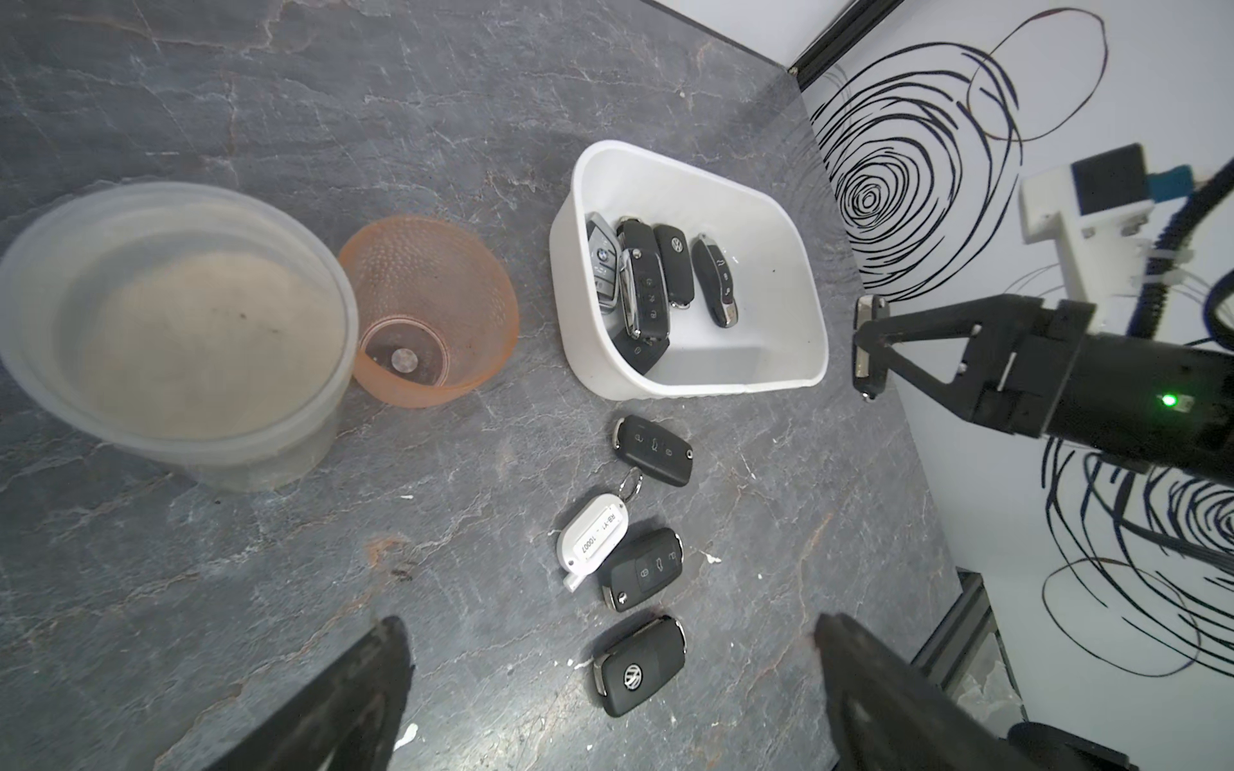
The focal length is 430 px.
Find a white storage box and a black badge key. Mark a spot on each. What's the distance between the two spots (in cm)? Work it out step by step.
White storage box: pixel (765, 354), depth ~ 42.2 cm
Black badge key: pixel (644, 660), depth ~ 26.5 cm
Gap across the image ~ 22.8 cm
Depth gap = 42.2 - 26.5 = 15.7 cm
Straight-line distance = sqrt(gap across the image**2 + depth gap**2) = sqrt(22.8**2 + 15.7**2) = 27.7 cm
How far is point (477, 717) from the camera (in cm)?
22.3
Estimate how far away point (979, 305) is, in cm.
24.1
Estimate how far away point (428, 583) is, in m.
0.225
